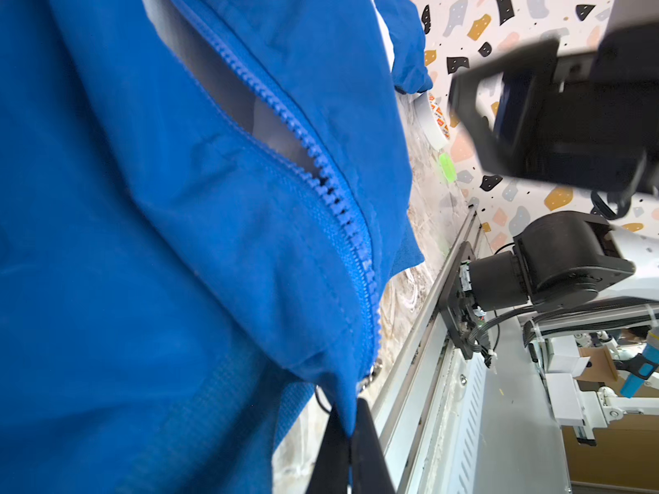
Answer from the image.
Question: Quick one: depth of point (448,17)? [centimeters] A rough figure will do.
Answer: 54

Question: Looking at this photo, what's the depth of point (423,357)? [centimeters] A rough figure will do.
Answer: 22

Question: From the camera, how far is point (24,98)? [centimeters] A rough figure will do.
Answer: 7

Question: Checking: how far is point (516,289) from point (423,357)? [centimeters] A rough figure will do.
Answer: 15

Question: Can you tell me whether point (160,113) or point (451,404) is closer to the camera?
Answer: point (160,113)

